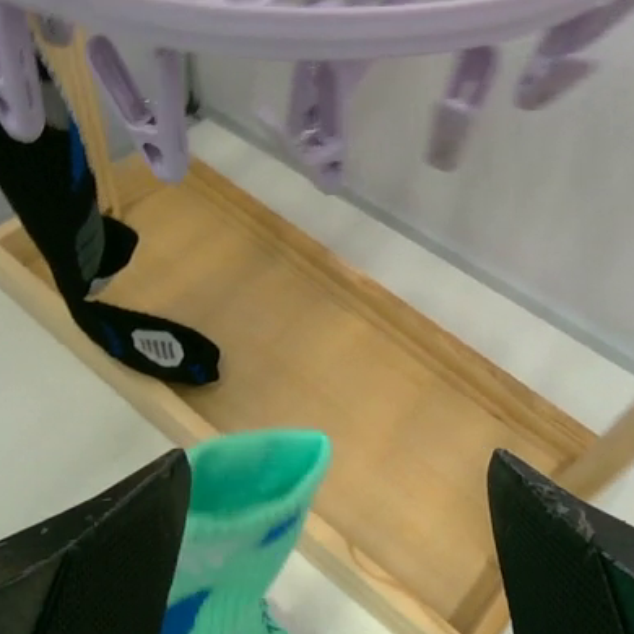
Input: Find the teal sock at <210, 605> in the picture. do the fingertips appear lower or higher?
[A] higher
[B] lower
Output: A
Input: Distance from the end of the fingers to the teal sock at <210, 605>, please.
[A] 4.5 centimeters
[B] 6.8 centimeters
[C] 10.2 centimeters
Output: C
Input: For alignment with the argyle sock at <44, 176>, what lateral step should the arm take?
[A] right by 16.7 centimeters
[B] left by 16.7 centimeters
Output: B
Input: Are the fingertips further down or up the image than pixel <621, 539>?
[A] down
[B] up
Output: B
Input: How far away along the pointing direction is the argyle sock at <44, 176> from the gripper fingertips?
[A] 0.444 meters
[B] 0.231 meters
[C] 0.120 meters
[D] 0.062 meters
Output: B
